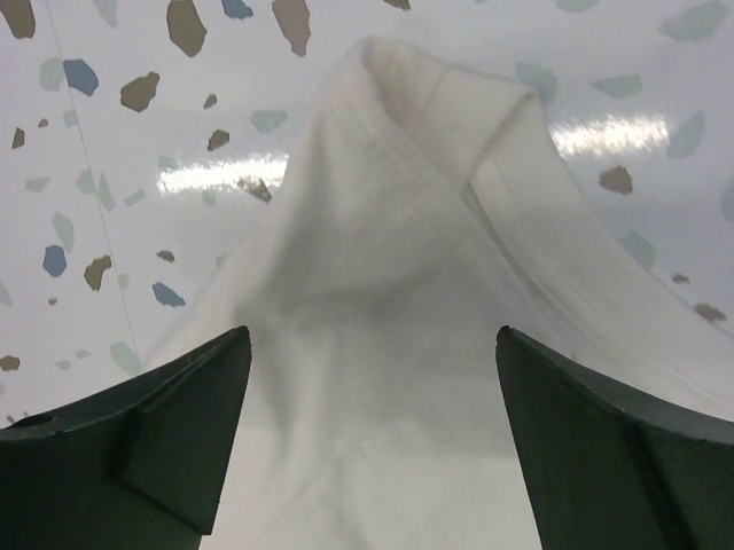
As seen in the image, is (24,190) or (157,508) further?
(24,190)

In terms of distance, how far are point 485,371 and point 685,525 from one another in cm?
11.4

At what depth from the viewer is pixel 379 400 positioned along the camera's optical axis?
0.189 m

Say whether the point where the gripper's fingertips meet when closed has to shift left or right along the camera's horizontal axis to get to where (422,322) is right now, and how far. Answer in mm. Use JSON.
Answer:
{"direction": "right", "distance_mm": 19}

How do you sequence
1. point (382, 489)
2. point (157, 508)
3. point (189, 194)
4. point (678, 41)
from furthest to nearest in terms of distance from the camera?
point (382, 489), point (189, 194), point (678, 41), point (157, 508)

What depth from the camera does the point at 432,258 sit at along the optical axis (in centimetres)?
16.6

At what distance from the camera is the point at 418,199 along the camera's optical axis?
160 mm

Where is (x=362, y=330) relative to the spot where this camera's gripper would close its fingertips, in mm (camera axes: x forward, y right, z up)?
(31, -4, -1)

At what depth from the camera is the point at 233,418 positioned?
12.9 cm

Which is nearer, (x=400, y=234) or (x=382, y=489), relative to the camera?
(x=400, y=234)

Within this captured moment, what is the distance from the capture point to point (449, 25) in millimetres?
143

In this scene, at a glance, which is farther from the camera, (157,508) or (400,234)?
(400,234)

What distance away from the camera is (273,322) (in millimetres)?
185

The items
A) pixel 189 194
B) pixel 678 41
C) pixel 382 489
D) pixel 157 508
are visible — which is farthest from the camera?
pixel 382 489

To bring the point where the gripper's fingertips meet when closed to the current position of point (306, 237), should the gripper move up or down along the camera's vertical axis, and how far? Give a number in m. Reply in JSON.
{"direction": "up", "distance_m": 0.035}

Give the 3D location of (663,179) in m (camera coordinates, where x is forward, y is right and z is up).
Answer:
(0.144, 0.093, 0.033)

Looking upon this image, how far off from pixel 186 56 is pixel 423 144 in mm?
92

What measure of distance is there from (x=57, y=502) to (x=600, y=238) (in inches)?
6.22

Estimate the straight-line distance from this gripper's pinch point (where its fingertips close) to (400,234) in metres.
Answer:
0.040

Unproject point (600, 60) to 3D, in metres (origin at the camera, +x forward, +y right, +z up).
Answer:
(0.138, 0.069, 0.069)

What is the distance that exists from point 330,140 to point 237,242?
0.184 feet

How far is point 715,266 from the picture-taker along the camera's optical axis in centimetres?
14.9

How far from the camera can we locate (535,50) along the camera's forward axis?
0.141 meters

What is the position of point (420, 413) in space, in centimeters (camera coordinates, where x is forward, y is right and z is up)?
(18.7, 1.8, -5.4)

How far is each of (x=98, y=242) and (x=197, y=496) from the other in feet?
0.447

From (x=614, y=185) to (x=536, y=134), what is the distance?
3.1 cm

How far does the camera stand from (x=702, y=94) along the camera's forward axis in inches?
5.34
